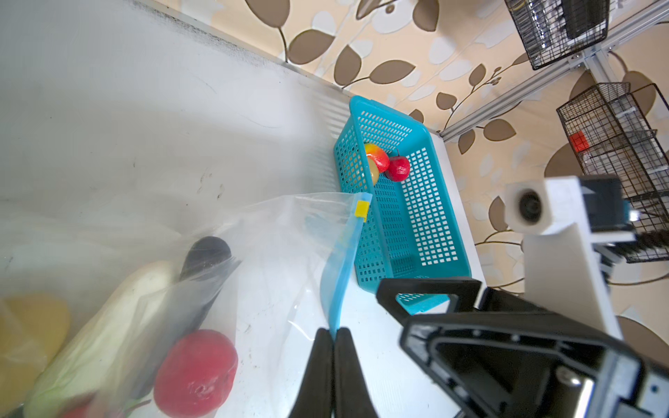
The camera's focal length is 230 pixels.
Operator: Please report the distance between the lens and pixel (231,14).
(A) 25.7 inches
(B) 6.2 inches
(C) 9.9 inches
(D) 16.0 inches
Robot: (D) 16.0 inches
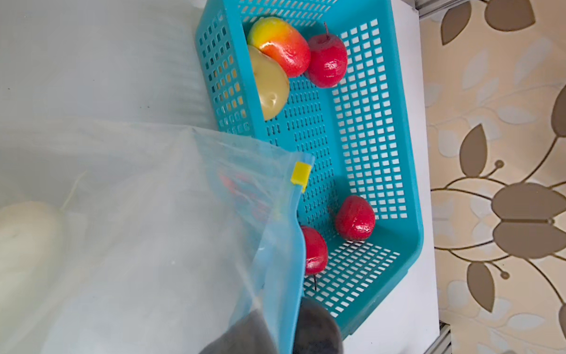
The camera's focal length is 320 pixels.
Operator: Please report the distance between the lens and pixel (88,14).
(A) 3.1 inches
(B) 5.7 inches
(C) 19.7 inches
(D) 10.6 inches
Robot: (D) 10.6 inches
